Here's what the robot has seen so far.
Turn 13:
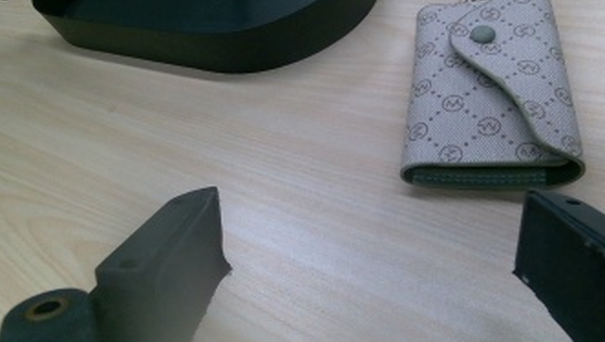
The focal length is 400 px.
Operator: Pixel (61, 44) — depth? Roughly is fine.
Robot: About 34 centimetres
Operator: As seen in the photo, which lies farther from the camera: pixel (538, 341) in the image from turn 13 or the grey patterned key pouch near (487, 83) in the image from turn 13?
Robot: The grey patterned key pouch near (487, 83) in the image from turn 13
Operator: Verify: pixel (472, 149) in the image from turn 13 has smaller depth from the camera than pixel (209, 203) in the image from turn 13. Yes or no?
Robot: No
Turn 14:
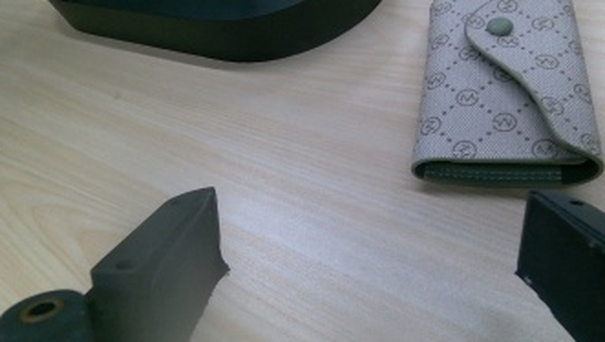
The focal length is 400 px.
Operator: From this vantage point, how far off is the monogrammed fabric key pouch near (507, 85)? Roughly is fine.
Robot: About 15 centimetres
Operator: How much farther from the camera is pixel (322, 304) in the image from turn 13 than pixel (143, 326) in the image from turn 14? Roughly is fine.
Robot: 8 centimetres
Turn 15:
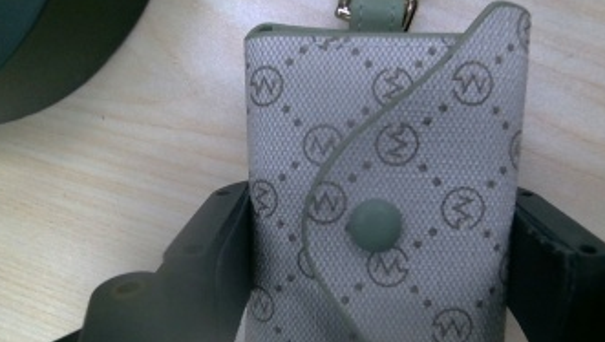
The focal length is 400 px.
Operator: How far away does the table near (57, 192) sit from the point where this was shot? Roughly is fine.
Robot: About 13 centimetres
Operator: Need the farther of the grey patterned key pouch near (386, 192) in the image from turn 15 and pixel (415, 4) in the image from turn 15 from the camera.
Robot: Pixel (415, 4) in the image from turn 15
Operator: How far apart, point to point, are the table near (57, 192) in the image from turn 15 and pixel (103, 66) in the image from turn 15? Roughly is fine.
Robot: About 4 centimetres
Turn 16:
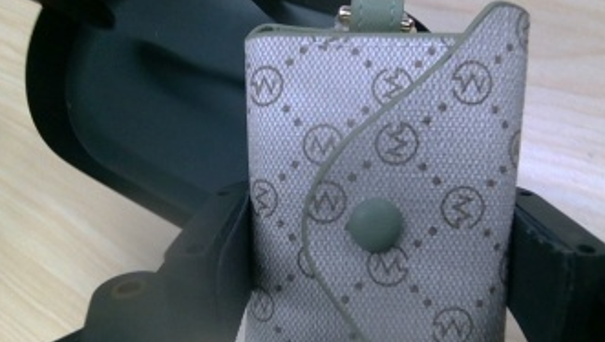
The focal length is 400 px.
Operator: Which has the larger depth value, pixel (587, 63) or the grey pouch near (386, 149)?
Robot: Pixel (587, 63)
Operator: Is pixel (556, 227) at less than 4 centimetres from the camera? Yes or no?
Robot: No
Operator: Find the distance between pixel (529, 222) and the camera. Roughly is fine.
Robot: About 8 centimetres
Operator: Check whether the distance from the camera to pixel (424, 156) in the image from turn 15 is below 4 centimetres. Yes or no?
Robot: No
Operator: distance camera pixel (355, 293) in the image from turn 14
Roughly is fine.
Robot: About 14 centimetres
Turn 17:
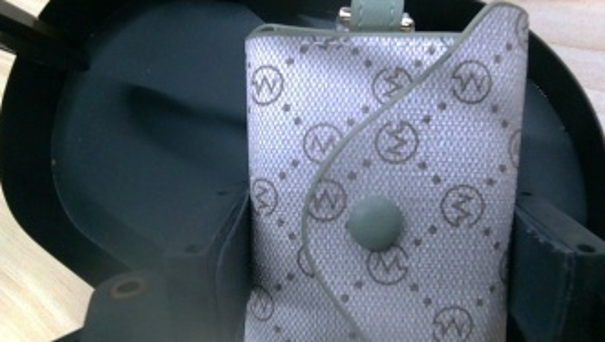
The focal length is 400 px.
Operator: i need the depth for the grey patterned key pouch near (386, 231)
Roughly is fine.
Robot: About 8 centimetres
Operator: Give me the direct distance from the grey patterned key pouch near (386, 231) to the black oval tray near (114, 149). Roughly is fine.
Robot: About 20 centimetres
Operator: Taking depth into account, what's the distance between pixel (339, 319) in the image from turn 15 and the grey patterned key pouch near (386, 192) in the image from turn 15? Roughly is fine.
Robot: About 3 centimetres
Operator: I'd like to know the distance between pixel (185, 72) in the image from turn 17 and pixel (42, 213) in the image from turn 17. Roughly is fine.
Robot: About 11 centimetres
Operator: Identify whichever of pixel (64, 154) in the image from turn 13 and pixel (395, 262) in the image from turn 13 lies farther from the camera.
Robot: Pixel (64, 154) in the image from turn 13
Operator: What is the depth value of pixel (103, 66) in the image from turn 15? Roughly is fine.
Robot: About 12 centimetres
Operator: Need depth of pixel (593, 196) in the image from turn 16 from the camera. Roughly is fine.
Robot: About 18 centimetres
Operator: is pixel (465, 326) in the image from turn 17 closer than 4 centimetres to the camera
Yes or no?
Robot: No
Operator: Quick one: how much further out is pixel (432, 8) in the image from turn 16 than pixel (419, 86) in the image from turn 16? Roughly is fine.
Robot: About 15 centimetres
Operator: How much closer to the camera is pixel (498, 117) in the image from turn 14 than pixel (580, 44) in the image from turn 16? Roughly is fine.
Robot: 5 centimetres
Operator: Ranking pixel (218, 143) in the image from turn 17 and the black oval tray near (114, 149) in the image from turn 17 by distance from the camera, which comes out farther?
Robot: The black oval tray near (114, 149) in the image from turn 17
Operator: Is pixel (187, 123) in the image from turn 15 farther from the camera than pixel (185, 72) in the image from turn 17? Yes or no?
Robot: No
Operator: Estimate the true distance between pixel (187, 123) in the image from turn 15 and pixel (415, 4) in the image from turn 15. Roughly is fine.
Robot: About 7 centimetres
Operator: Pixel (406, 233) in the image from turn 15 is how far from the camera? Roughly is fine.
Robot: About 8 centimetres
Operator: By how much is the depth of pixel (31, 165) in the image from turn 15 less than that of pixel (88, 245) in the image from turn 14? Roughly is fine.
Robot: 7 centimetres
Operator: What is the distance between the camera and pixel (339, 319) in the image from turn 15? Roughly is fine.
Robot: About 8 centimetres
